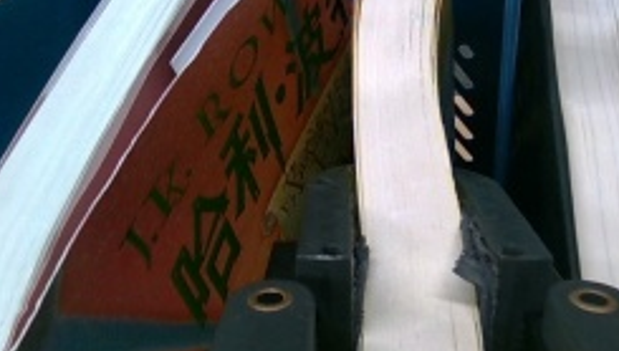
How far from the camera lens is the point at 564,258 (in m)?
0.095

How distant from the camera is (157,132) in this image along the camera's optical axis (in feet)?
0.321

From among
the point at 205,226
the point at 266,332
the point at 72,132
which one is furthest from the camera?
the point at 205,226

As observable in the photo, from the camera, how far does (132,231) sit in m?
0.094

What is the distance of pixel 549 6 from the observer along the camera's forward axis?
0.130m

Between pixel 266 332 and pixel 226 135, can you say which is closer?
pixel 266 332

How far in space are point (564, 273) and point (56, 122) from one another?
0.301ft

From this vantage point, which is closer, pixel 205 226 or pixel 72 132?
pixel 72 132

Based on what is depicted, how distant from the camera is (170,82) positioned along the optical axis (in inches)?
3.98

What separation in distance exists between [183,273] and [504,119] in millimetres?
75

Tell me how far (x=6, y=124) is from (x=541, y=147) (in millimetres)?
124

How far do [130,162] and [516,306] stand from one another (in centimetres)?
6.4

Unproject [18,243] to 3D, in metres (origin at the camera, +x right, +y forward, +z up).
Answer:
(-0.042, 0.081, -0.010)

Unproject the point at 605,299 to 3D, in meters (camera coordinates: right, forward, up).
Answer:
(0.037, 0.065, -0.015)

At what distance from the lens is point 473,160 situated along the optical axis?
0.962 ft

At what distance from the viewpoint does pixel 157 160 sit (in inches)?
3.88

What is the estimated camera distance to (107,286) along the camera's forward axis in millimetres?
89

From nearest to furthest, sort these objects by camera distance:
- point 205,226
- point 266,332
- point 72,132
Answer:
1. point 266,332
2. point 72,132
3. point 205,226

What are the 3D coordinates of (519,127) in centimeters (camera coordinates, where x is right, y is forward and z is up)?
(5.1, 13.0, 1.2)

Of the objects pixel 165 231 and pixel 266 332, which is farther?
pixel 165 231

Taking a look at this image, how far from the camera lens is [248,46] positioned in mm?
119

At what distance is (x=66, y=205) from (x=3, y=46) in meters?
0.065

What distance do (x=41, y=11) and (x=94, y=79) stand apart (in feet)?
0.152
